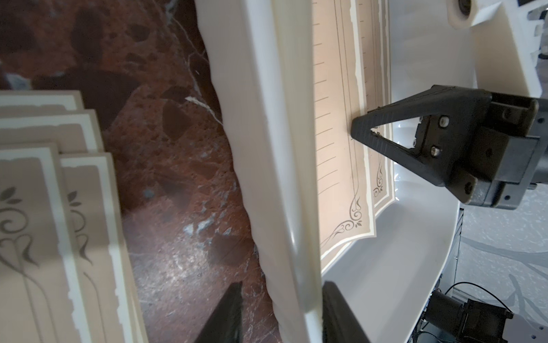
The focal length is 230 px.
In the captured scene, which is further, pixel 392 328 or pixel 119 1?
pixel 392 328

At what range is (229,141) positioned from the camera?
0.435 ft

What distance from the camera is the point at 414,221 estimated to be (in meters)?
0.283

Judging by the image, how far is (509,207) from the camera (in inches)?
5.56

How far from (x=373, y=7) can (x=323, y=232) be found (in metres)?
0.196

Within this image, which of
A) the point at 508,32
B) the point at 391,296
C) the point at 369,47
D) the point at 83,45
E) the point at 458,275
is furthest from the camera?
the point at 458,275

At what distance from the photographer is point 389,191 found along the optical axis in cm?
28.1

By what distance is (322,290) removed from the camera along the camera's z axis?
3.80 inches

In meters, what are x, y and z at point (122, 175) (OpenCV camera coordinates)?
(-0.069, 0.001, 0.108)

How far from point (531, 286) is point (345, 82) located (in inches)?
32.62

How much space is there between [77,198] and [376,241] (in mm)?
278

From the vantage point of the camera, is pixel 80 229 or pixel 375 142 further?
pixel 375 142

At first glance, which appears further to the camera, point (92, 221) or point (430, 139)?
point (430, 139)

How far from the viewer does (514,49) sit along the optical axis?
0.134 meters

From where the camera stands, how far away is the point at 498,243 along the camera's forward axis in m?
0.617

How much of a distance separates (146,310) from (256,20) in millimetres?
140

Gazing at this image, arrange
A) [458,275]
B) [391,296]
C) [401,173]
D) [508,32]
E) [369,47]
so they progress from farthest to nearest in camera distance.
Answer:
1. [458,275]
2. [401,173]
3. [391,296]
4. [369,47]
5. [508,32]

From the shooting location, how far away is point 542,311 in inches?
23.35

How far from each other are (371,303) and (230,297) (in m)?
0.199

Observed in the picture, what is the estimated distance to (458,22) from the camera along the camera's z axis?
153 mm

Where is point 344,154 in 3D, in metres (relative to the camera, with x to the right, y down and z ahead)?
(0.065, -0.015, 0.208)

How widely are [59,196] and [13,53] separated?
4.9 centimetres

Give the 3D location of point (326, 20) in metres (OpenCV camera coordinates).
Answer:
(0.040, -0.105, 0.165)
